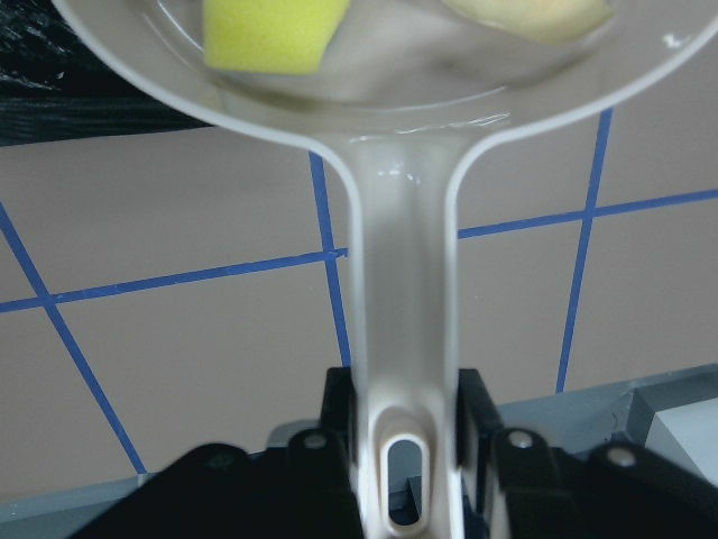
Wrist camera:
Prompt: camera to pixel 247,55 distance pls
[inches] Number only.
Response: 7.3

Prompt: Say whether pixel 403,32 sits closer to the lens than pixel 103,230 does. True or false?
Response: True

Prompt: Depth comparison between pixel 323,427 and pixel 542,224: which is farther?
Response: pixel 542,224

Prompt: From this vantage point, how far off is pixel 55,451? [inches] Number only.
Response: 20.4

